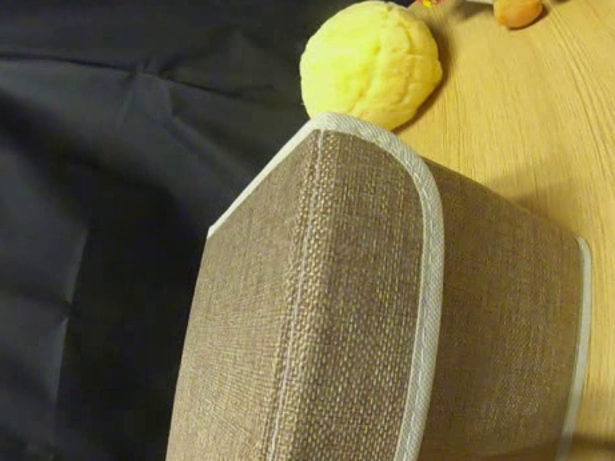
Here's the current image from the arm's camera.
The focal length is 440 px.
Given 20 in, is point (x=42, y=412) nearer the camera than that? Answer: Nope
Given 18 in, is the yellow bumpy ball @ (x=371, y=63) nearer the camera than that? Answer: Yep
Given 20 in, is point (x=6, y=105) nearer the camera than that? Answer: Nope
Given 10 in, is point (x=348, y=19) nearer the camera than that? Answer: Nope
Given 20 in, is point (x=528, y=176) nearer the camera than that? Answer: Yep
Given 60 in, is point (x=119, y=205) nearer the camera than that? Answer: Yep
